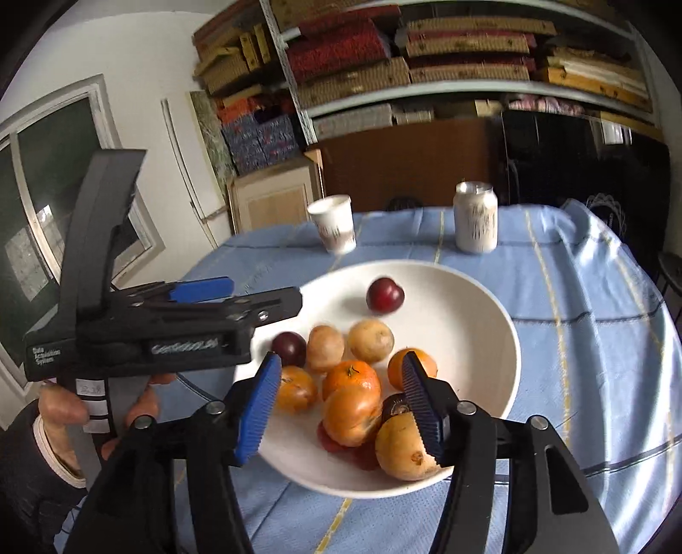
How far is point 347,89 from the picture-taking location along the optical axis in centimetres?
93.0

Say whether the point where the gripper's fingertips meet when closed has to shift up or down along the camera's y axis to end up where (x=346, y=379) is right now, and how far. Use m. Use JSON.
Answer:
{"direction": "down", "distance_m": 0.029}

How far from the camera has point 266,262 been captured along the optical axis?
496 mm

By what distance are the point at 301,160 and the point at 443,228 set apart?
1085 millimetres

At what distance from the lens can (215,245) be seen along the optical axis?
4.920ft

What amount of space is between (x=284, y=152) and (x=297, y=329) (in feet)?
4.423

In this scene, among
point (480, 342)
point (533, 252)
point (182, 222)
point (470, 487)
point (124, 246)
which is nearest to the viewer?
point (470, 487)

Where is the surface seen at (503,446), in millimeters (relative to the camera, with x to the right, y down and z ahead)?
(52, 50, 62)

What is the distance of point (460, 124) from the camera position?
2.797ft

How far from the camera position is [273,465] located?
14.9 centimetres

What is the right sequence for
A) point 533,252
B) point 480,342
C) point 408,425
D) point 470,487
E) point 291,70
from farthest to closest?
point 291,70, point 533,252, point 480,342, point 408,425, point 470,487

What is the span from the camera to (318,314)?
0.307m

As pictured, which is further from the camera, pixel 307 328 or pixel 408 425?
pixel 307 328

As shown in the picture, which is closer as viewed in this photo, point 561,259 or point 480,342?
point 480,342

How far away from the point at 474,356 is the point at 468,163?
1.030 m

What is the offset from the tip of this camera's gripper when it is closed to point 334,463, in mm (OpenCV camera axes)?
(-7, 87, 30)

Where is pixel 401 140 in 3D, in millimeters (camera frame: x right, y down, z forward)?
(259, -663, 1005)

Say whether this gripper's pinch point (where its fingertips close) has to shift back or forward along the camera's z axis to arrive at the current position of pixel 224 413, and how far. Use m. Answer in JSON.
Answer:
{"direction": "back", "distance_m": 0.057}

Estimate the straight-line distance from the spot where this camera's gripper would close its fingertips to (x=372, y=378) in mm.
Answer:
72

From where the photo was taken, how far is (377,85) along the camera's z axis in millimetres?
876

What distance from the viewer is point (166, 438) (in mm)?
59

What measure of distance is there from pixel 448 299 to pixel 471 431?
0.217 meters

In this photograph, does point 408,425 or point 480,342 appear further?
point 480,342

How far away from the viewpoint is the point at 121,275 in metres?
0.972

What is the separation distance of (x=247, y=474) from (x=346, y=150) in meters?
1.269

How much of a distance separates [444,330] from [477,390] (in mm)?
79

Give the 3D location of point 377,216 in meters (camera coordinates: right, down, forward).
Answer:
(0.070, -0.150, 0.516)
